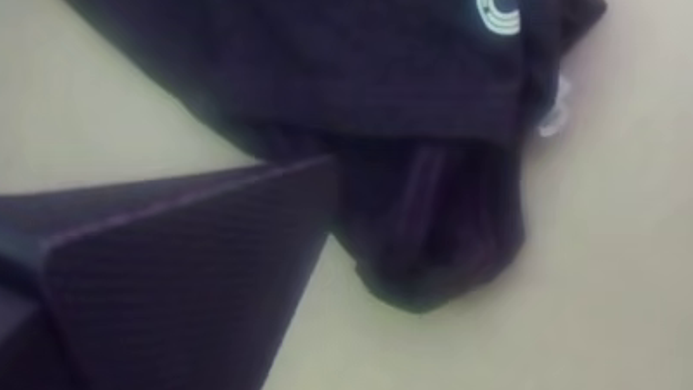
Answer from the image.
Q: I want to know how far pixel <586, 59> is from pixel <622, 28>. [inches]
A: 1
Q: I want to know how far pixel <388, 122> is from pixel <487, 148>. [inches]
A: 2
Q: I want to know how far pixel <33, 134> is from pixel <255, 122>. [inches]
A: 10
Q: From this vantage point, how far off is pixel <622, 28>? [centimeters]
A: 24
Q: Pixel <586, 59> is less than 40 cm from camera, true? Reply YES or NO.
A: YES
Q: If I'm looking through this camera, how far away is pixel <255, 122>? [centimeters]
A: 33
